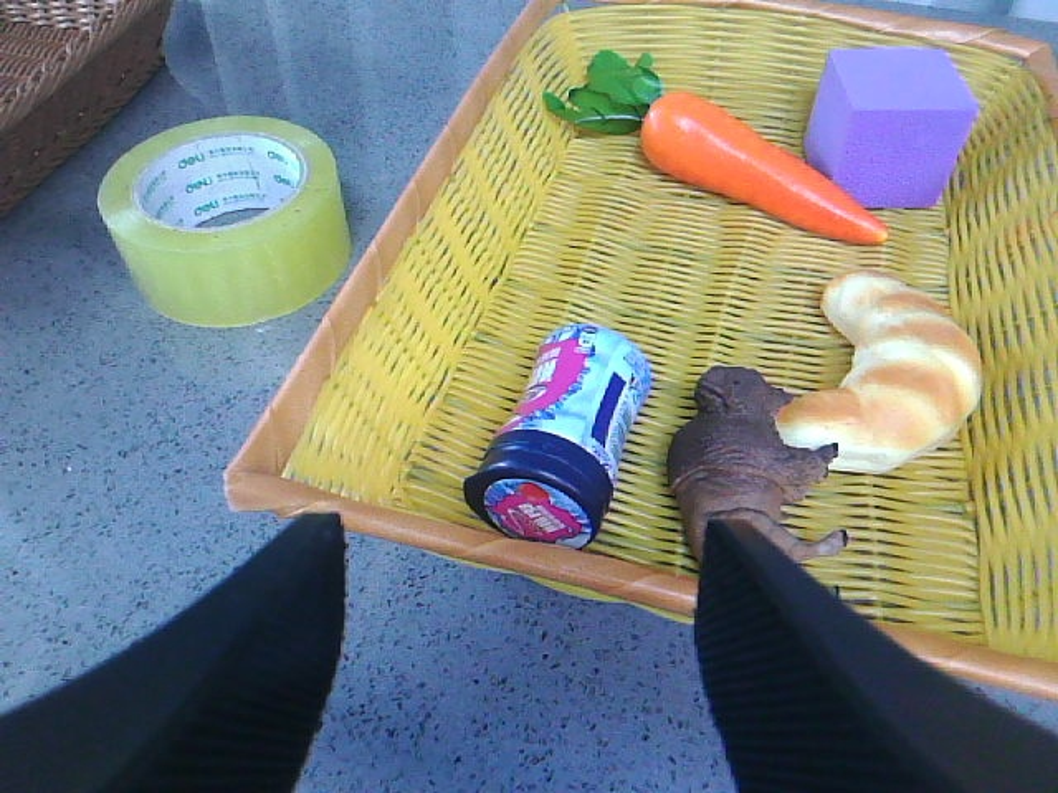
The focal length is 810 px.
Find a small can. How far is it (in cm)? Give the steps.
Location: (541, 486)
Opposite edges: (516, 410), (617, 460)
Span in pixels = sqrt((617 - 516)**2 + (460 - 410)**2) = 113 px
Actual span ~ 4.0 cm
Distance = focal length * actual span / span in pixels = 810 * 4.0 / 113 = 28.7 cm
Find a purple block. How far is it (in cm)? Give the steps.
Location: (895, 111)
Opposite edges: (809, 128), (971, 128)
Span in pixels = 971 - 809 = 162 px
Actual span ~ 8.0 cm
Distance = focal length * actual span / span in pixels = 810 * 8.0 / 162 = 40.0 cm
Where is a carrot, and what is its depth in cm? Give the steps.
Location: (691, 139)
Opposite edges: (589, 77), (884, 237)
Span in pixels = sqrt((884 - 589)**2 + (237 - 77)**2) = 336 px
Actual span ~ 18.2 cm
Distance = focal length * actual span / span in pixels = 810 * 18.2 / 336 = 43.9 cm
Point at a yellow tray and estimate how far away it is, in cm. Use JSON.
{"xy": [531, 227], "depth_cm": 42.7}
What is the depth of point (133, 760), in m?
0.06
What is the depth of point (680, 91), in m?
0.44
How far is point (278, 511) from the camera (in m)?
0.24
